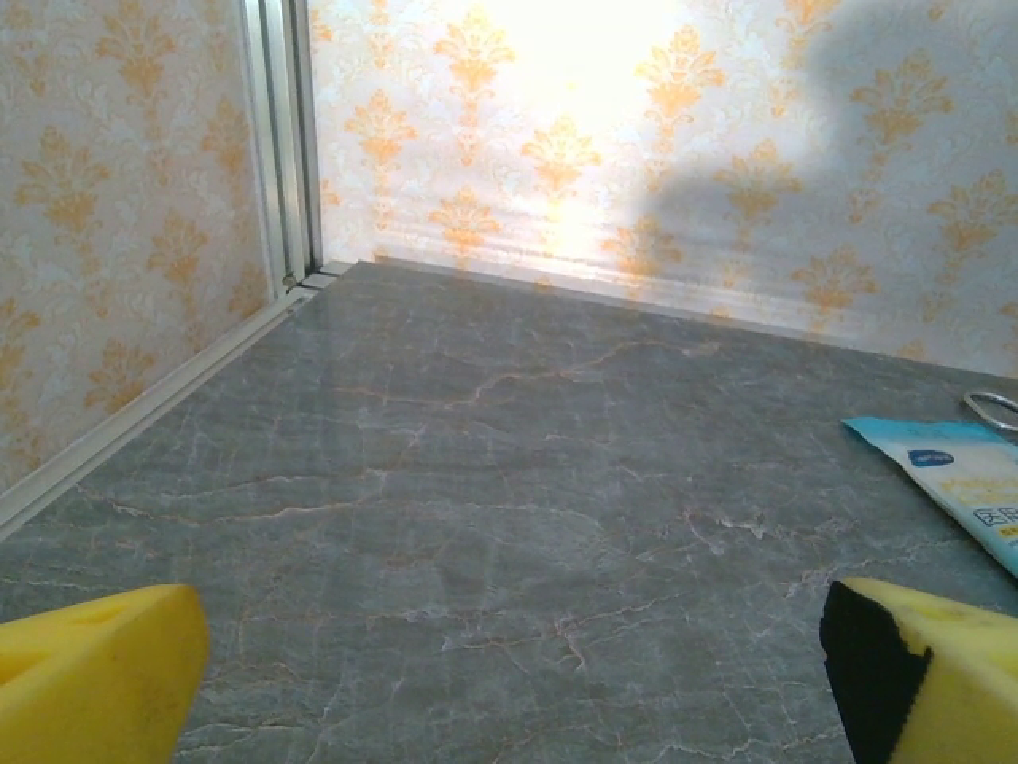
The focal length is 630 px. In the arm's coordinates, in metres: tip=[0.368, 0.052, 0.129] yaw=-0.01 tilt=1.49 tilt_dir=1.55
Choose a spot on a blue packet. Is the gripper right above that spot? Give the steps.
Blue packet: pixel (963, 465)
Where the gripper would land: below the image
Gap right in the image: about 0.244 m
Gap up in the image: about 0.191 m
Image right, in the arm's axes = (cos(yaw), sin(yaw)) = (cos(-0.01), sin(-0.01)) = (1.000, -0.010)
Image up, in the arm's axes = (-sin(yaw), cos(yaw)) = (0.010, 1.000)
Move = gap right * image right + gap up * image up = 0.244 * (1.000, -0.010) + 0.191 * (0.010, 1.000) = (0.246, 0.189) m
Target = tip + move = (0.368, 0.052) + (0.246, 0.189) = (0.614, 0.241) m
Distance to move = sqrt(0.246^2 + 0.189^2) = 0.310 m
Lined up (within 0.02 m)? 0.310 >= 0.02, so no
